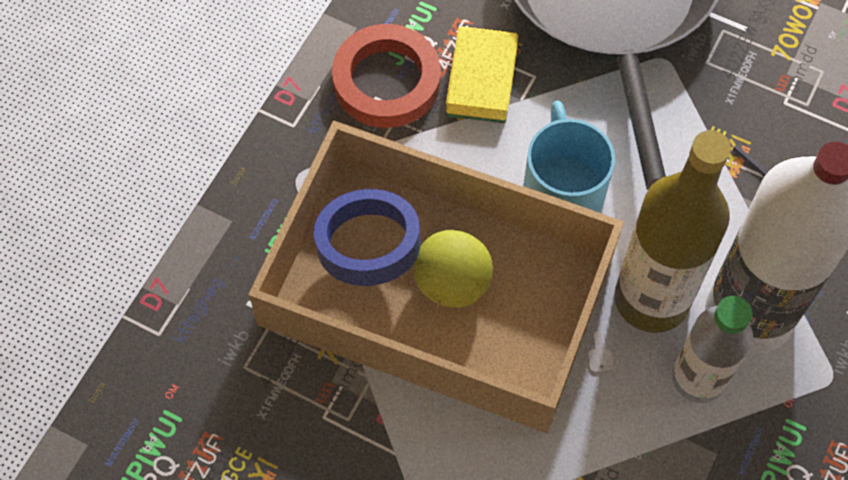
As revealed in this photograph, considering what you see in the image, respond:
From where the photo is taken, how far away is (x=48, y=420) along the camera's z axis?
195.5cm

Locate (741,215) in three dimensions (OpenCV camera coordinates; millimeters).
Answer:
(322, -25, 1387)

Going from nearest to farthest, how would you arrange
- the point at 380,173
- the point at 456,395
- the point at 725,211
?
the point at 725,211, the point at 456,395, the point at 380,173

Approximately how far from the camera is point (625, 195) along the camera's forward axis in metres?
1.396

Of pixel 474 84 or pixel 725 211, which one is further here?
pixel 474 84

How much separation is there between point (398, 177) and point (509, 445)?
0.968 ft

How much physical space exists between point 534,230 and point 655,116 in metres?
0.190

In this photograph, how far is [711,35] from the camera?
4.859ft

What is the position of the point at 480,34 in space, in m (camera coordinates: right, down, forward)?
(0.060, -0.218, 1.450)

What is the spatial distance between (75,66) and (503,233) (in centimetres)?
109.1

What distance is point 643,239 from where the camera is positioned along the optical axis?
1.192 meters

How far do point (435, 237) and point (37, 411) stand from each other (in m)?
0.904

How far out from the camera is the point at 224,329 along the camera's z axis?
4.370ft

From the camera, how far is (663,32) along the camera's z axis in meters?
1.478

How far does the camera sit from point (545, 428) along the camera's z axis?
1.276 metres

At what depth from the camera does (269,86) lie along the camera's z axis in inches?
86.46

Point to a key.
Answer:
(600,356)
